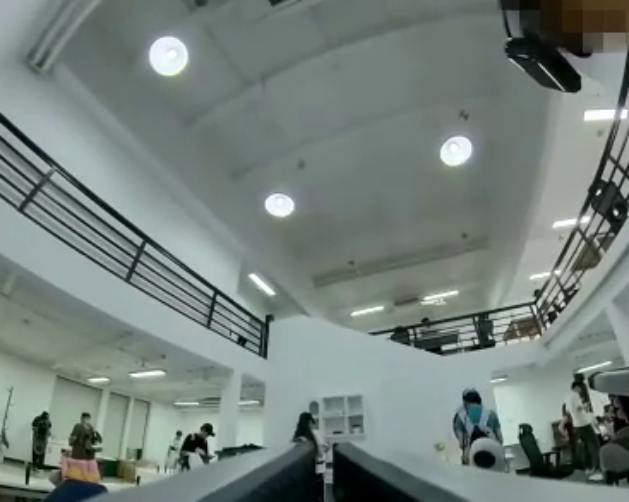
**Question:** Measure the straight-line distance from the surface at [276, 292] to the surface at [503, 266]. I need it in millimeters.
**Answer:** about 7419 mm

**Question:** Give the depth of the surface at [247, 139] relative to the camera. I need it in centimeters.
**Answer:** about 507.3 cm

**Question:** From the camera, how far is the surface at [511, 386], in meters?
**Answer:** about 4.644 m

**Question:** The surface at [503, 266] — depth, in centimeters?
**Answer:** about 757.7 cm

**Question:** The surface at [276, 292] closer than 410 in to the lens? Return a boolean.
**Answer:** true

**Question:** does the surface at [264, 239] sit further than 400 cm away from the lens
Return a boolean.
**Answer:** true

